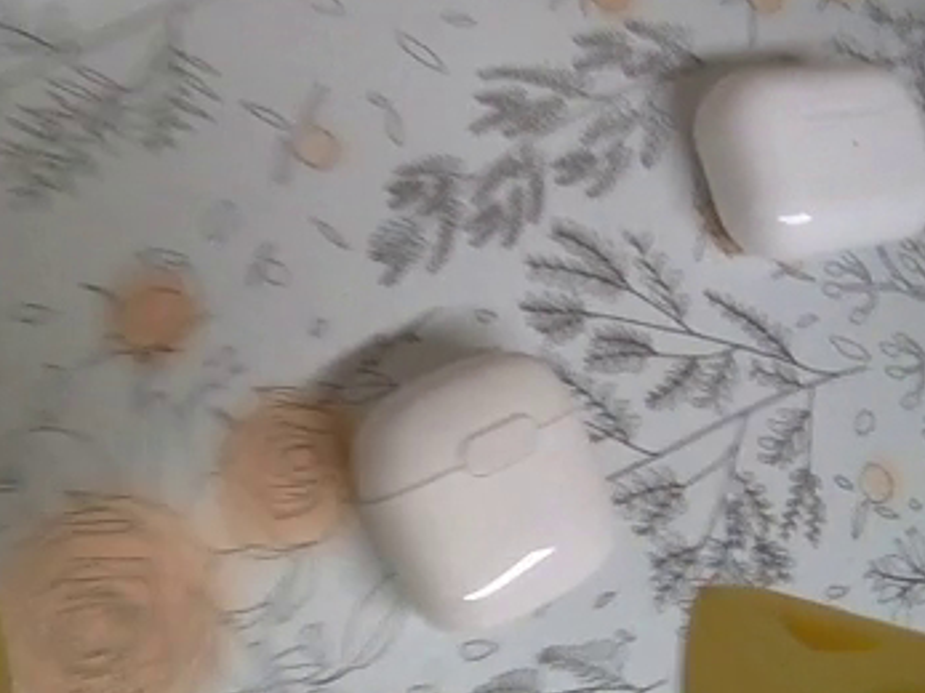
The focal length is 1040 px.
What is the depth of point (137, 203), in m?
0.196
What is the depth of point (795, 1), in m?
0.269
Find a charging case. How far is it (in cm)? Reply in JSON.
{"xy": [817, 163], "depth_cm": 22.8}
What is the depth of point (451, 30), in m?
0.230
